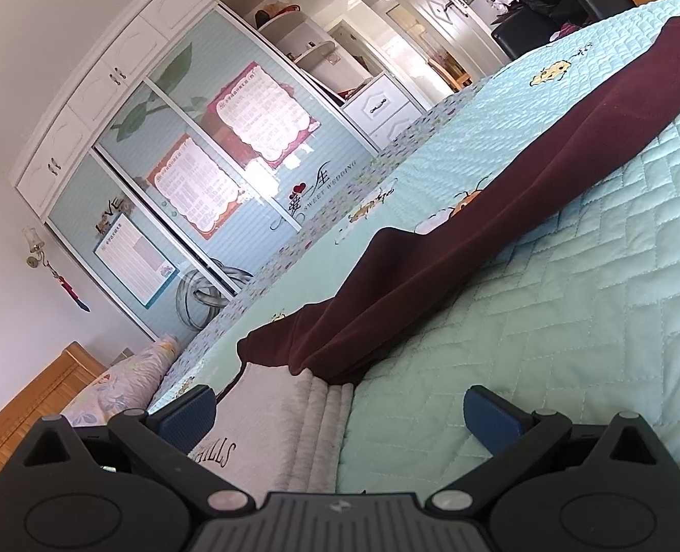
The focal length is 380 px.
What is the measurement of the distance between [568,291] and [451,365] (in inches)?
2.77

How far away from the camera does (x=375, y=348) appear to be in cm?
24.0

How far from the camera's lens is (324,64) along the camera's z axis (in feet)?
8.580

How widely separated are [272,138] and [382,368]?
2.314 m

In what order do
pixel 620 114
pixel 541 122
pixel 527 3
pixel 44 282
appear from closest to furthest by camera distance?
pixel 620 114 → pixel 541 122 → pixel 527 3 → pixel 44 282

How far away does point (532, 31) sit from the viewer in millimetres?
1402

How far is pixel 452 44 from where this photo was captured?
2.653 m

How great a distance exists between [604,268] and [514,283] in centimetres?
5.7

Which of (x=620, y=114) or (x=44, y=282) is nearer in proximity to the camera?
(x=620, y=114)

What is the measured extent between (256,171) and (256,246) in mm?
480

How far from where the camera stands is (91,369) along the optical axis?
63.02 inches

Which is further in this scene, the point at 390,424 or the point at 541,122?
the point at 541,122

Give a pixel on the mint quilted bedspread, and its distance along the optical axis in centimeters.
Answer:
[622,298], 12.3 centimeters

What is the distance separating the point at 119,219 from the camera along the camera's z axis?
2.314 meters

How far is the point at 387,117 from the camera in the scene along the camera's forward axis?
236.9 centimetres

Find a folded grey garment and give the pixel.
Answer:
(284, 411)

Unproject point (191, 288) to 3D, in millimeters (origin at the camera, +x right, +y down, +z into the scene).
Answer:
(-1005, 73, 2458)

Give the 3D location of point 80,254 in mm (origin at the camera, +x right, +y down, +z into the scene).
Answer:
(-1886, -191, 2322)

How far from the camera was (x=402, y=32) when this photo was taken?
2.867 metres

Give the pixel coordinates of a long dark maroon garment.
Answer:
[495,211]
